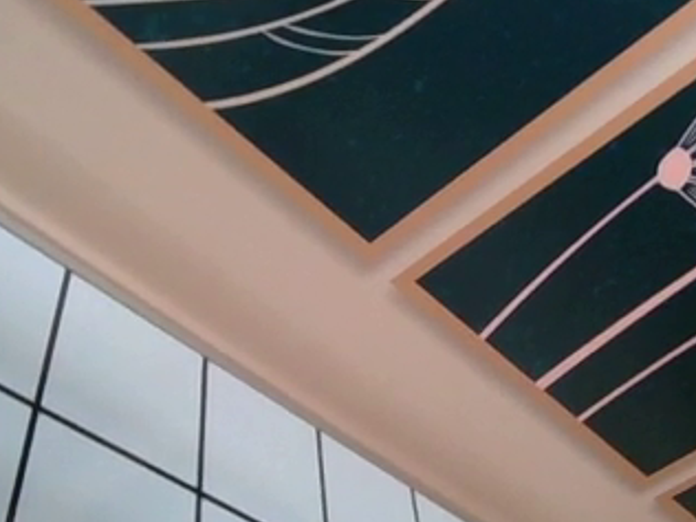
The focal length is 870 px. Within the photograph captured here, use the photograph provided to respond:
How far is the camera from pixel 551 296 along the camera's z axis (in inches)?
22.57

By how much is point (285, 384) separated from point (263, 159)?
16.6 centimetres

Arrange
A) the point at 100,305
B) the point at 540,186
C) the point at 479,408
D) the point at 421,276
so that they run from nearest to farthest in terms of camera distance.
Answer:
the point at 100,305
the point at 540,186
the point at 421,276
the point at 479,408

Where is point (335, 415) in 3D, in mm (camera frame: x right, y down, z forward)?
(-8, 107, 604)

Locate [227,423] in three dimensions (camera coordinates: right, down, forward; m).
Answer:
(-0.070, 0.095, 0.508)

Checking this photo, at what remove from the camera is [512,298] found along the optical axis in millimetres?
571

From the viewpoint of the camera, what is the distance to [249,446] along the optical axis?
512 millimetres

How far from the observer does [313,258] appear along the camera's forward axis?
53.3 centimetres

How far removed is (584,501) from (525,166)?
1.137ft

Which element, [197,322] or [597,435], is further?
[597,435]

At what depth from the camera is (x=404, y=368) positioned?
1.969ft

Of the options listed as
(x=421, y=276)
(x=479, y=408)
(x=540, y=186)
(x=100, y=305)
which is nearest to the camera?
(x=100, y=305)

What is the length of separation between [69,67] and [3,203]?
0.084 metres

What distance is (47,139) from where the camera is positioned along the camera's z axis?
46.6cm

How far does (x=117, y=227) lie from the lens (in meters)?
0.503

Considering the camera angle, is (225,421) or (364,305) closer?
(225,421)

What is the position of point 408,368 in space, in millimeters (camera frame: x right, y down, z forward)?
(42, 75, 601)

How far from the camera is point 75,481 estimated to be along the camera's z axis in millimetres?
394

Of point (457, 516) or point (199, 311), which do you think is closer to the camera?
point (199, 311)

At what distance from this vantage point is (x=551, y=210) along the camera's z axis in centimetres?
52.8

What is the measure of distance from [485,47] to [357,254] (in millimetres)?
149

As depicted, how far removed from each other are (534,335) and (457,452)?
0.408ft

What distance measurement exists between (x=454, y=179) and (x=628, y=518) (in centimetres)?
40.2
